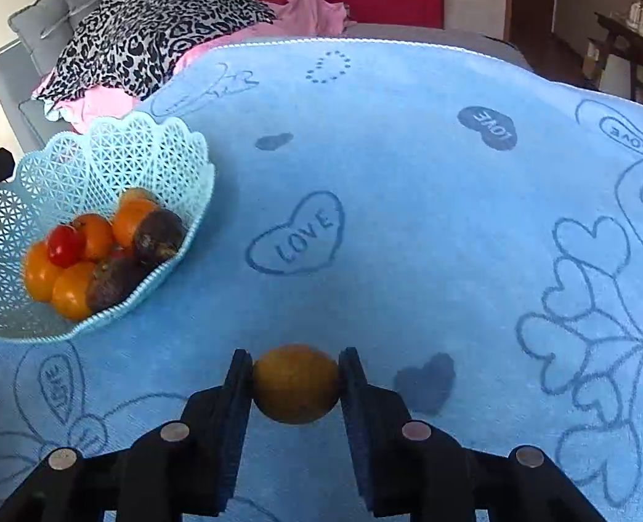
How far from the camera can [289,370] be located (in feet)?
0.36

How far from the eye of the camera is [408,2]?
2593 millimetres

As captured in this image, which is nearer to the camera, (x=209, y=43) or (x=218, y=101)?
(x=218, y=101)

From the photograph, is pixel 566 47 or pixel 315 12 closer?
pixel 315 12

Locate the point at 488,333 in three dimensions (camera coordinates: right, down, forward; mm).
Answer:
(95, 40, 197)

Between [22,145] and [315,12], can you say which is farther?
[315,12]

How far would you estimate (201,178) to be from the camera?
250 millimetres

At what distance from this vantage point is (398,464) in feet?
0.24

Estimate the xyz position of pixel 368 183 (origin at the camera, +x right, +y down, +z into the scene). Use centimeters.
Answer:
(3.6, -6.0, 28.6)

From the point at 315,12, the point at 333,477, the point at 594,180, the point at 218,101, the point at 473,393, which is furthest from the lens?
the point at 315,12

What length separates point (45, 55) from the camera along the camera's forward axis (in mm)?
1131

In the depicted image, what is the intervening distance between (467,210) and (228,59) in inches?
15.46

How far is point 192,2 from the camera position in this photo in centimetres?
106.5

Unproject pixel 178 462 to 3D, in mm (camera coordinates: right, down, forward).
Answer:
(-30, 43, 68)

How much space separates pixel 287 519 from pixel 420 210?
21.2 cm

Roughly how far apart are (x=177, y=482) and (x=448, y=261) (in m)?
0.21

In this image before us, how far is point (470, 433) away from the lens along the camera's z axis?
16.1 centimetres

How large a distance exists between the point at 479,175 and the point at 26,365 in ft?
1.21

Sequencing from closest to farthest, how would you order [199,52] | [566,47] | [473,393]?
[473,393] → [199,52] → [566,47]

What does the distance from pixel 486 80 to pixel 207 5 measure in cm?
113.3

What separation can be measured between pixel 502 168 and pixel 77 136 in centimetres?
37.4

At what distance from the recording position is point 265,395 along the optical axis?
0.355 feet

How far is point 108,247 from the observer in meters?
0.23
